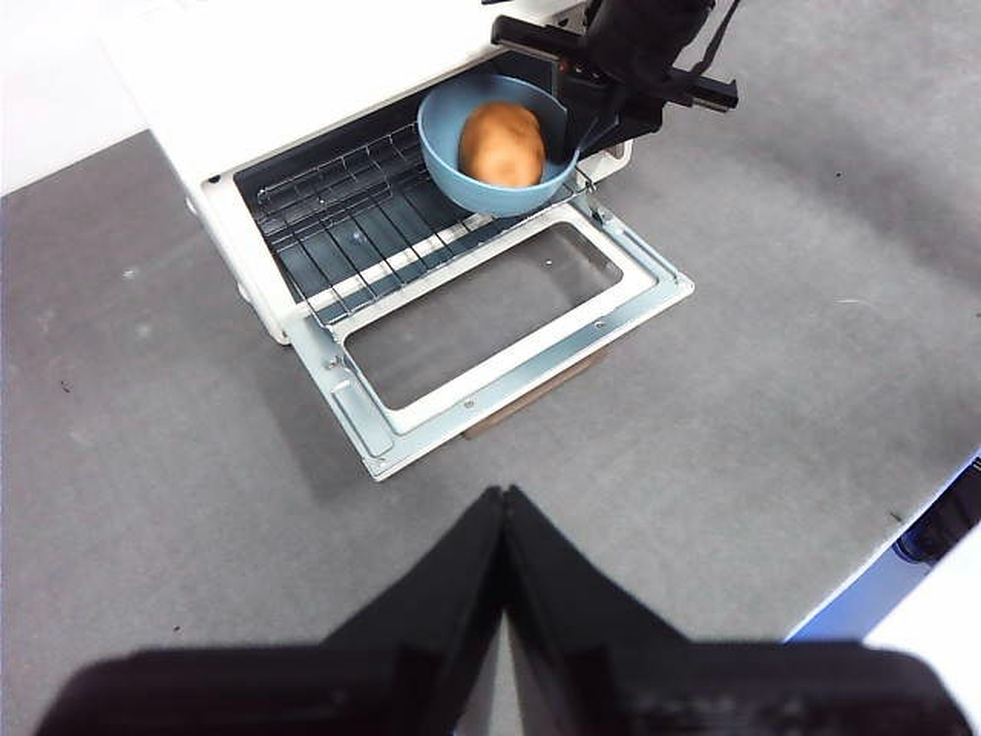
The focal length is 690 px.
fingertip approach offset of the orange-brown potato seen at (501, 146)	43.2 centimetres
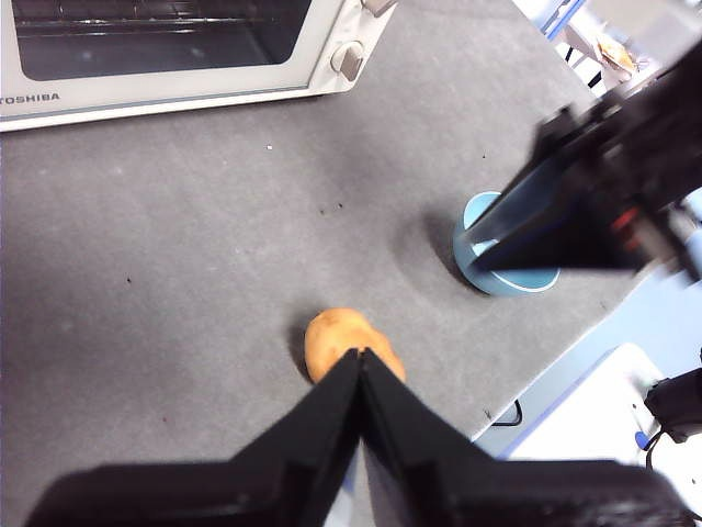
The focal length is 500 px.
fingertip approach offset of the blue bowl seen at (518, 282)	35.4 centimetres
